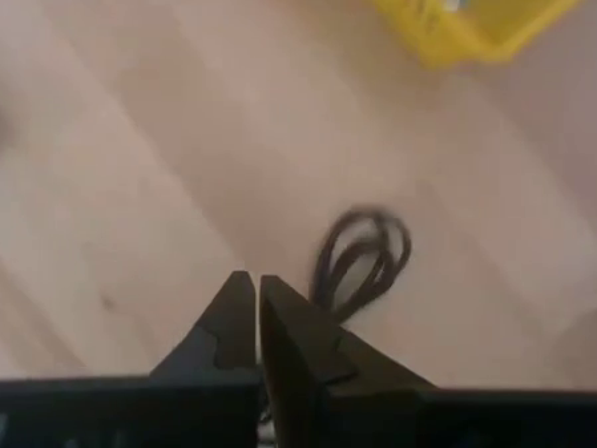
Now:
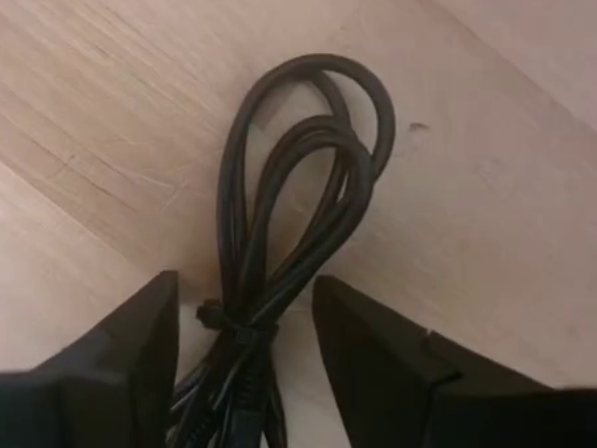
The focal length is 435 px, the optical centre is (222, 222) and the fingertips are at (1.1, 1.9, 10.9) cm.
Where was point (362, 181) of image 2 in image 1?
[390, 272]
